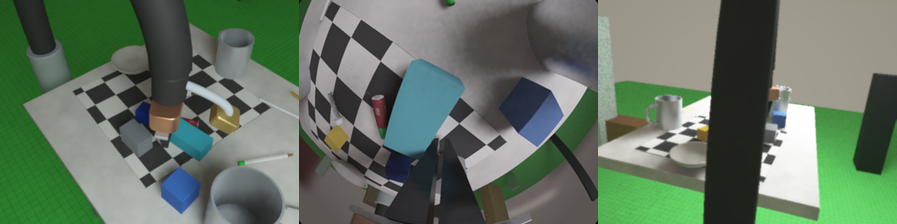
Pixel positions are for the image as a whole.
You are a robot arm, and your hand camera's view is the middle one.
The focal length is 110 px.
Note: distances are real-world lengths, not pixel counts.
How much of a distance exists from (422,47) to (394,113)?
0.061m

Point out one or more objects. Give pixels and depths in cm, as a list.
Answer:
- battery (380, 114): 10.2 cm
- bowl (350, 174): 19.1 cm
- bolt (338, 118): 10.7 cm
- cube (532, 111): 7.4 cm
- block (421, 107): 8.0 cm

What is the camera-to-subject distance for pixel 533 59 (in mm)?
90

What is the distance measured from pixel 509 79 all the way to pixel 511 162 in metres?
0.149

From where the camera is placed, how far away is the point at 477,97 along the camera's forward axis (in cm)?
11.2

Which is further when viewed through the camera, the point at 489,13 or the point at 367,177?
the point at 367,177

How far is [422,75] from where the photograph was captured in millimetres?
69

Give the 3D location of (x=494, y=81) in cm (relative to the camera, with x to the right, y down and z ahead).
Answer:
(4.5, -3.0, 10.3)

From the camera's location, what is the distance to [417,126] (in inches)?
3.45

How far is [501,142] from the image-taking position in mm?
142

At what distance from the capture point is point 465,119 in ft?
0.401

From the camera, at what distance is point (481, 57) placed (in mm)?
93

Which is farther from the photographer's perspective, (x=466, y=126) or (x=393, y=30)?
(x=466, y=126)

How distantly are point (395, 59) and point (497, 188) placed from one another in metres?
2.858

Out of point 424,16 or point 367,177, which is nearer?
point 424,16

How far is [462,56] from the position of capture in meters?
0.093

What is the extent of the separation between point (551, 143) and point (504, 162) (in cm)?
246.3

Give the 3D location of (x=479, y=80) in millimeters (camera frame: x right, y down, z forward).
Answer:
(29, -30, 103)
